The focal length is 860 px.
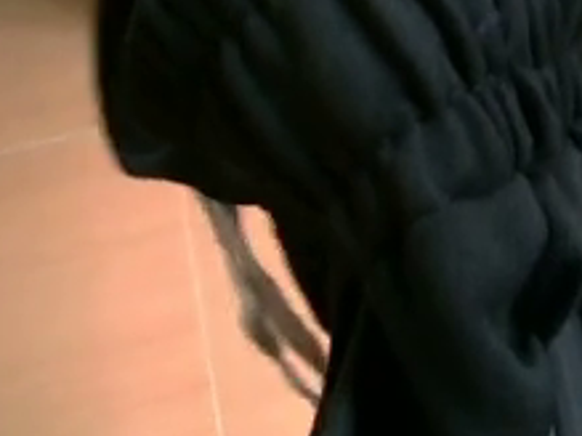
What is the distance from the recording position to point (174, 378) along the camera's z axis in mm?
1365

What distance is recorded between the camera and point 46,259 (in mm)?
1546

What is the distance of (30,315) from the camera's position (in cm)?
147.7

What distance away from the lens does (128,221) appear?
1575mm
